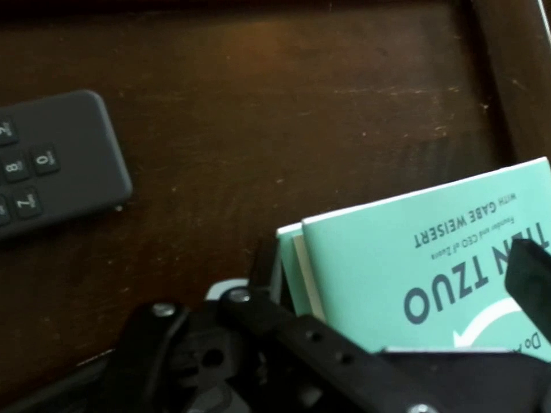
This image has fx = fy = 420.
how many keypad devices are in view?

just one

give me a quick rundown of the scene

A dark brown, scuffed wooden surface with a raised edge holds a dark device with number keys at the left and a mint green book at the lower right. The book's text appears upside down. Black gripper parts with screws cover much of the bottom of the frame.

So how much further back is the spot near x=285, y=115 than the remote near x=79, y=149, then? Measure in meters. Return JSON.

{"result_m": 0.050}

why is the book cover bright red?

It isn't red, the cover is a mint green.

